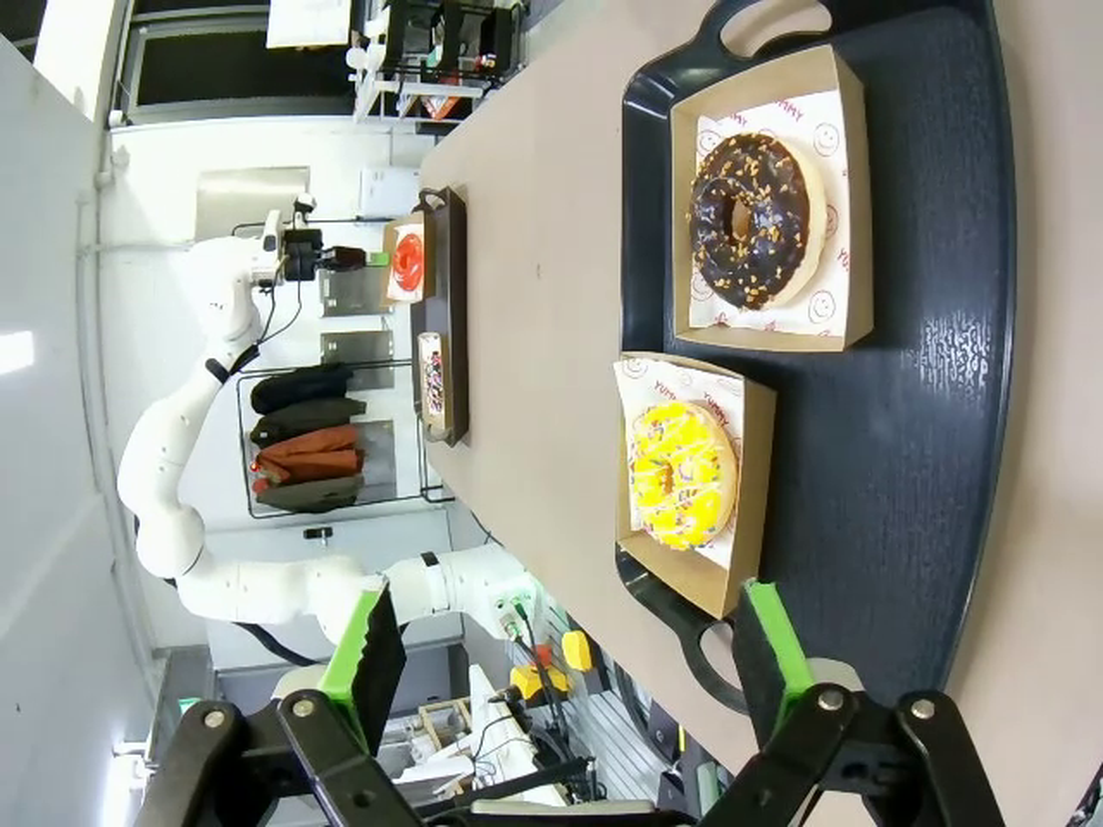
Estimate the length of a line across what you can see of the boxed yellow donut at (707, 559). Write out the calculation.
Real size ≈ 15.0 cm
Edge pixels: (679, 594), (696, 360)
Apparent size = sqrt((696 - 679)^2 + (594 - 360)^2) = 235 px
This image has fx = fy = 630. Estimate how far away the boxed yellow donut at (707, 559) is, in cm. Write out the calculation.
Distance from the camera = focal length * real size / apparent size = 630 * 15.0 / 235 = 40.2 cm
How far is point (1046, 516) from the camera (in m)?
0.198
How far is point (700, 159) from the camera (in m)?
0.351
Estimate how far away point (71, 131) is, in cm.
254.4
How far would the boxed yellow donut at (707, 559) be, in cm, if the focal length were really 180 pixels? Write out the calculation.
Distance from the camera = focal length * real size / apparent size = 180 * 15.0 / 235 = 11.5 cm
